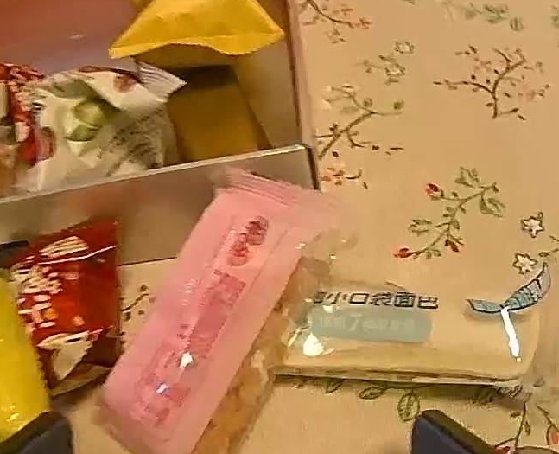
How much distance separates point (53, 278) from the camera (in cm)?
21.2

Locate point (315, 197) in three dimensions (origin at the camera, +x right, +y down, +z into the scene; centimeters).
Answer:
(1.1, -0.9, 18.7)

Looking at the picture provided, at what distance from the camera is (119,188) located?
0.697 feet

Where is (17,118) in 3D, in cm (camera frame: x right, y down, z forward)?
(-12.2, -5.2, 28.3)

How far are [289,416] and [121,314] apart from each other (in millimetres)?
73

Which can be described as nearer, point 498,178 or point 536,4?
point 498,178

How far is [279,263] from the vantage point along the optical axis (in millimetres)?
178

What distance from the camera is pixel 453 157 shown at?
0.257 meters

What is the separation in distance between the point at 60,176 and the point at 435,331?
5.56 inches

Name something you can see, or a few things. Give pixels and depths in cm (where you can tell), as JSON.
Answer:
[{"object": "clear bread packet", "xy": [420, 332]}, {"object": "red packet", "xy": [66, 297], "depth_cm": 20.8}, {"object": "pink packet", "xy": [212, 323], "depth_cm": 17.7}]

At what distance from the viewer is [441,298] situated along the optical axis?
0.186 meters

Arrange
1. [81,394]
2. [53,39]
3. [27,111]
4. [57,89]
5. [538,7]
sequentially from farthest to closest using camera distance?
[53,39] > [538,7] > [27,111] > [57,89] > [81,394]

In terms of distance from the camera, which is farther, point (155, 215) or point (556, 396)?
point (155, 215)

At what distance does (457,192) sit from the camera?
0.804 ft

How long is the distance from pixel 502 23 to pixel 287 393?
22.5 centimetres

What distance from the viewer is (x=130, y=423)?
0.176m

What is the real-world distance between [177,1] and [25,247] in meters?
0.123

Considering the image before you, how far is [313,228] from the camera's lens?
0.182 metres
